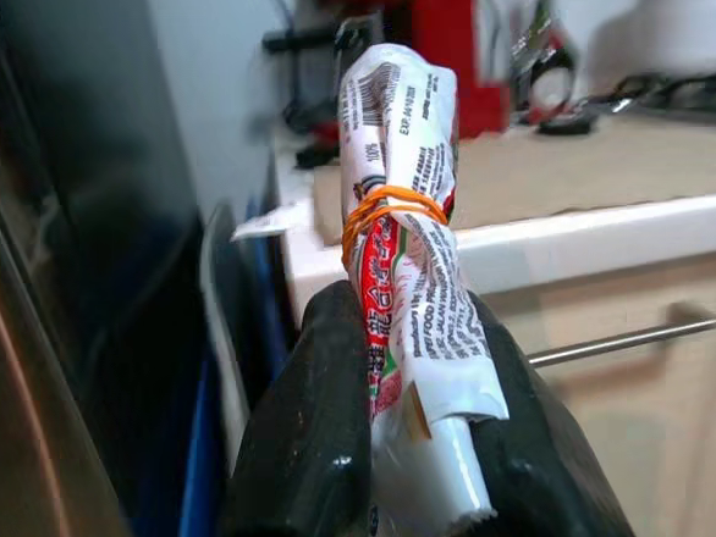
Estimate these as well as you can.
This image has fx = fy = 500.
**Question:** Please estimate how far the spot at [593, 397] lies from the rolled white packet @ [408, 241].
**Answer:** about 368mm

**Question:** How far into the scene is the rolled white packet @ [408, 241], counting from the camera?
**Answer:** about 90mm

**Question:** Please tell me the depth of the spot at [621, 311] as seen from the camera.
**Answer:** about 365mm

**Question:** Of the spot at [678, 398] and the spot at [59, 200], which has the smaller depth?
**Answer:** the spot at [59, 200]

**Question:** As seen in the photo, which lies farther from the camera: the spot at [422, 87] or the spot at [593, 397]?
**Answer:** the spot at [593, 397]

**Question:** What depth would a depth sensor at the camera report for the spot at [111, 367]?
**Answer:** about 327mm

**Question:** distance from camera to the spot at [182, 492]?
**Answer:** about 376mm

**Question:** Could you tell me how far apart the spot at [422, 87] and the spot at [678, 398] really are?
**Answer:** about 410mm

